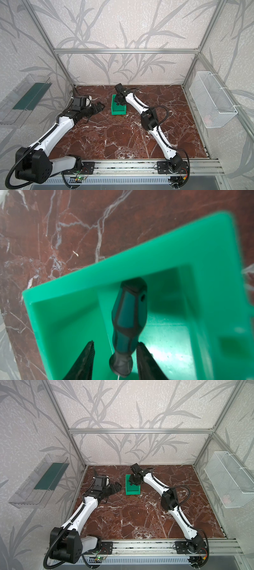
Range to the surface at <45, 257>?
17.4 cm

I need to know: is the surface at <62, 348> over 7.4 cm from the camera? Yes or no?
Yes

The surface at <67, 368> is how far from the camera?
10.8 cm

Is the surface at <101, 264> further back in the scene than the surface at <168, 231>? Yes or no?
No

From where this photo was taken, how far away is the surface at <23, 258>?
20.1 cm

